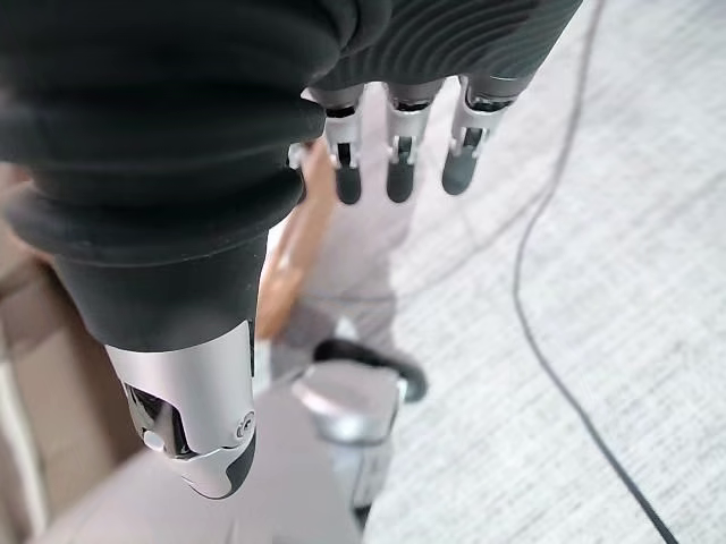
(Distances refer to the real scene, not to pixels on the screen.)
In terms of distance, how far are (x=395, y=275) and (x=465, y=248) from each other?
0.123 m

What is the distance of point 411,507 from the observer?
1.802 ft

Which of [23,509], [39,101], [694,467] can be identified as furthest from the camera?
[694,467]

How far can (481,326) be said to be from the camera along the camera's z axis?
57.4 cm

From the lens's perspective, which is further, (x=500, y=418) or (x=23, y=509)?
(x=500, y=418)

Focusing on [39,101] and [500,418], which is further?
[500,418]

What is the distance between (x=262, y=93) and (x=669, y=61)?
33.03 inches

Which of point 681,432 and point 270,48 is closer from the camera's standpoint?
point 270,48

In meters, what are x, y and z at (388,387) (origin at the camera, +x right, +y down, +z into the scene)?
(0.034, 0.080, 0.295)

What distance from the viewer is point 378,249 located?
2.025 feet

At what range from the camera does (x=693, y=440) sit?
0.510 meters

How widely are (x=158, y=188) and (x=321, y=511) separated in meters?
0.193

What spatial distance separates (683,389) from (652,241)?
8.71 inches

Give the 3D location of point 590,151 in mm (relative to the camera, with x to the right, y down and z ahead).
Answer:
(393, -224, 585)

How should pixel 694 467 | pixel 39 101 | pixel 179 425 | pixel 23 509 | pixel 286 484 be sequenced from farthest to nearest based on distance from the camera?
1. pixel 694 467
2. pixel 23 509
3. pixel 286 484
4. pixel 179 425
5. pixel 39 101

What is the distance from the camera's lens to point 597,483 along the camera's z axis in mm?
520

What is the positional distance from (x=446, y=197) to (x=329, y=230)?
0.208 metres

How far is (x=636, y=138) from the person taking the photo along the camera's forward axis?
1.892 feet

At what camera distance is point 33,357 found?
0.423 metres

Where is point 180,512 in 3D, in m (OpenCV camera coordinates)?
(-0.072, 0.096, 0.155)

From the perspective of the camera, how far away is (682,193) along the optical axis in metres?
0.555

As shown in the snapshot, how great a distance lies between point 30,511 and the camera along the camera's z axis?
0.372 meters

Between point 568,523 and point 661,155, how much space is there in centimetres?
57.8
